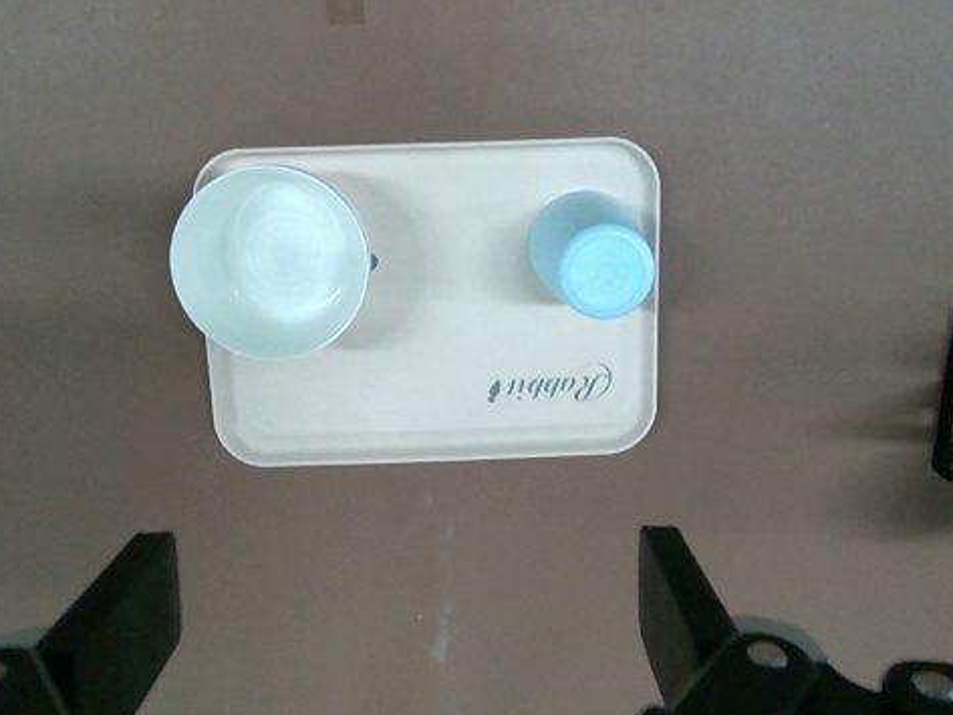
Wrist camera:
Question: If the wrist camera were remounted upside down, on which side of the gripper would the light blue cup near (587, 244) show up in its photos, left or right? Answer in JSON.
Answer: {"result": "left"}

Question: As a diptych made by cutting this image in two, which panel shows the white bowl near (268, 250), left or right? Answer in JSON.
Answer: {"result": "left"}

